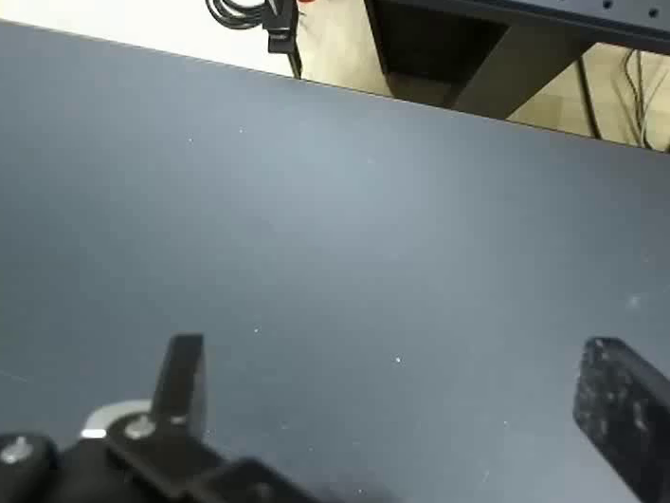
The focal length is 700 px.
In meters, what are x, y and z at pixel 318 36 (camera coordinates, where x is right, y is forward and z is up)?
(-0.036, 1.439, 0.436)

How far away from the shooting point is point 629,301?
0.585 metres

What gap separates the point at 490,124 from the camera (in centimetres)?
58.7

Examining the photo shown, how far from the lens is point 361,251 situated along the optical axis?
0.585m

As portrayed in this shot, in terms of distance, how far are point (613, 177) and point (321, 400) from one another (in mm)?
296

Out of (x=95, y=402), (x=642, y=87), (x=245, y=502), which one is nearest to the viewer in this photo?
(x=245, y=502)

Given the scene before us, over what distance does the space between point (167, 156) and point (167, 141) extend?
12 mm

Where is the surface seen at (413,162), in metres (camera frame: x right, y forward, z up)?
(0.063, 0.586, 0.073)

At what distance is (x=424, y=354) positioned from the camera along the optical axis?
0.583m

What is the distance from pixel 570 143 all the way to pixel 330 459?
0.325 metres

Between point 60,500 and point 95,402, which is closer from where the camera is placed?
point 60,500

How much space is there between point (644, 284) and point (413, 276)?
7.17 inches

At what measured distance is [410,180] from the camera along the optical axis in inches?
23.05

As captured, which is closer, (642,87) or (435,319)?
(435,319)

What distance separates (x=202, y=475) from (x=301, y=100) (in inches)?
20.33

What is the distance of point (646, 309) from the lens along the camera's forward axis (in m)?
0.585

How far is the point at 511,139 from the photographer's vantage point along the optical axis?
58.6 centimetres

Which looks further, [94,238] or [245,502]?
[94,238]

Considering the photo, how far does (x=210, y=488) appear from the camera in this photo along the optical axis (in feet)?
0.297

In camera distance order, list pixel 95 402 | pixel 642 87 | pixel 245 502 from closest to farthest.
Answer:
pixel 245 502 → pixel 95 402 → pixel 642 87

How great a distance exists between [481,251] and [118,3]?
1.191 metres

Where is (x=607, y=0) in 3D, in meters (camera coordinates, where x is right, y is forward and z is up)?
(0.179, 0.492, 0.166)

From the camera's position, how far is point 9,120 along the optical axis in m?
0.586
